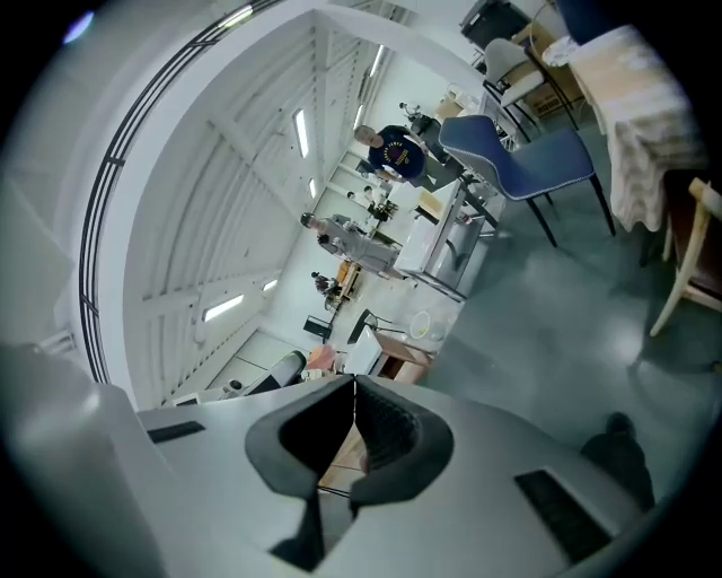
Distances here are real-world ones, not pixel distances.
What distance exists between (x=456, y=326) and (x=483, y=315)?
21.6cm

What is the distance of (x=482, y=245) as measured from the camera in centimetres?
118.5

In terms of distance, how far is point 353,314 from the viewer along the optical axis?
4227mm

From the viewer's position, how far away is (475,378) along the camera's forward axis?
79.3cm

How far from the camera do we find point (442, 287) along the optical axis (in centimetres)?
113.7

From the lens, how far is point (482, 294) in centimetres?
98.8

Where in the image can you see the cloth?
[633,106]

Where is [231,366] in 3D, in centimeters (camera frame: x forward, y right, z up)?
(328.4, -293.4, -174.3)

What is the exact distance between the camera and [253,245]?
3.17 meters

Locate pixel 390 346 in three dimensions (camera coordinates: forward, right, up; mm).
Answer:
(1207, 248, -397)

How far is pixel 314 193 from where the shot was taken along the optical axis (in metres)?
4.44

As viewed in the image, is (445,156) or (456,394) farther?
(445,156)

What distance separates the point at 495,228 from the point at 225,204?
2.98 meters

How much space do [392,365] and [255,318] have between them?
517.9 centimetres

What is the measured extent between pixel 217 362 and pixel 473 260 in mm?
4710

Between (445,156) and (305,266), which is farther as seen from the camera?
(305,266)

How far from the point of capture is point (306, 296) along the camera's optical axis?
15.956ft

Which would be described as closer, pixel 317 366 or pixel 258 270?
pixel 317 366
